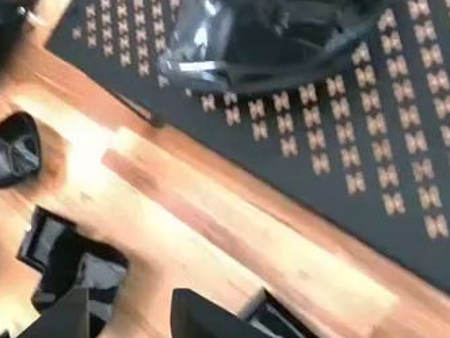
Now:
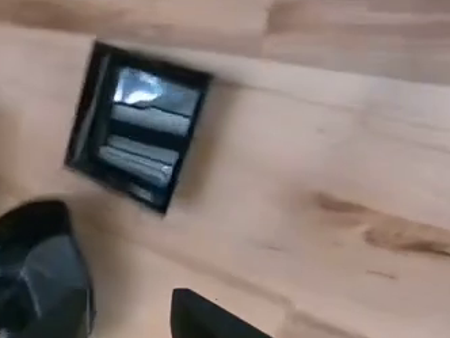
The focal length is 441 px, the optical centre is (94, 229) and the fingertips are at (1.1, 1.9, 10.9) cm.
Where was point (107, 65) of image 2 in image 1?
[263, 301]
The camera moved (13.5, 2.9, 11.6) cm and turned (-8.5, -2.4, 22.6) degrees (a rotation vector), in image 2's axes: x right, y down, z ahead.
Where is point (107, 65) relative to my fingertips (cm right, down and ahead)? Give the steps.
Match in image 1: (263, 301)
Lens distortion: small
Without the rotation = (263, 301) rotated by (8.5, 2.4, -22.6) degrees = (286, 162)
Parallax in x = 286 - 107 = 179 px
Pixels from centre = 286 - 94 = 192 px
Depth = (focal length · move right - pixels from centre · move ahead) / parallax = (441 · 13.5 - 192 · 11.6) / 179 = (5953.5 - 2227.2) / 179 = 3726.3 / 179 = 20.8 cm
Right of the camera = (x - centre x) · depth / focal length = (107 - 94) · 20.8 / 441 = 0.6 cm
Down from the camera = (y - centre y) · depth / focal length = (65 - 229) · 20.8 / 441 = -7.7 cm
From the fingertips = (right, down, depth) - fingertips = (0.6, -7.7, 20.8) - (1.1, 1.9, 10.9) = (-0.5, -9.6, 9.9) cm
Between the fingers? no
